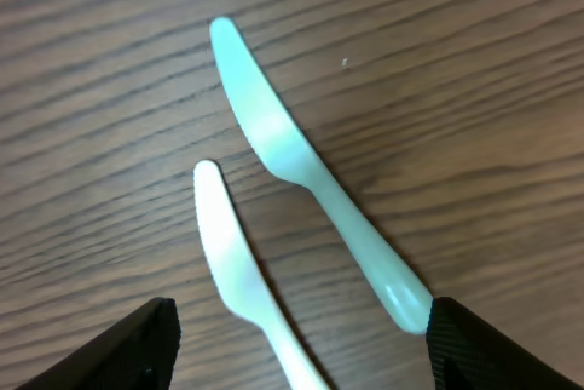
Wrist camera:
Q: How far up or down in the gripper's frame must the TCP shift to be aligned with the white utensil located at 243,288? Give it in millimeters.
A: down: 55
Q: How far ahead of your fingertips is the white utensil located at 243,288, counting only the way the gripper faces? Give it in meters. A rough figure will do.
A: 0.07
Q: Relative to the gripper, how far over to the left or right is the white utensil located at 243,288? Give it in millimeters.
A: left: 25
